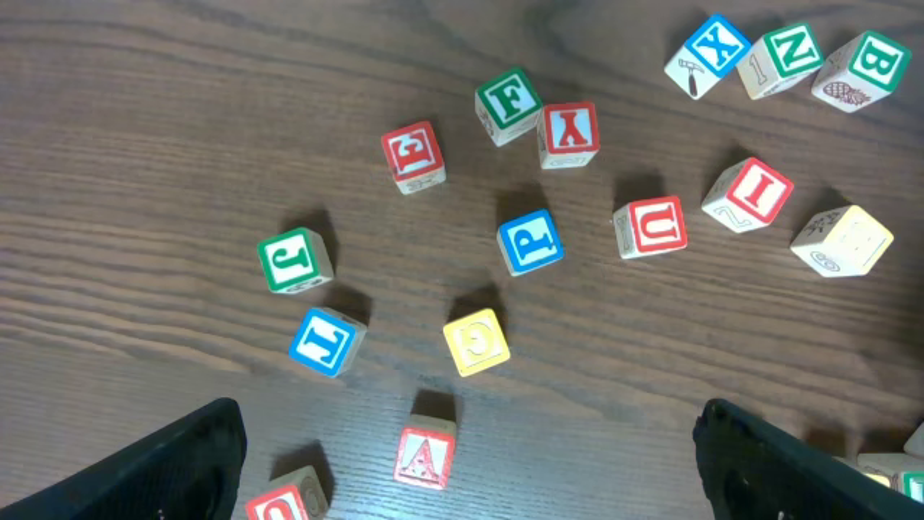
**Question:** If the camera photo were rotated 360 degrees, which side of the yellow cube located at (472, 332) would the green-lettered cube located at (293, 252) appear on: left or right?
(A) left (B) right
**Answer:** (A)

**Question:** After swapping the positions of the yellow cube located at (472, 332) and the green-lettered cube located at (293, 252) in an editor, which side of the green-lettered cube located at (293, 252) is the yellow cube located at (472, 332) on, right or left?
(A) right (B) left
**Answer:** (B)

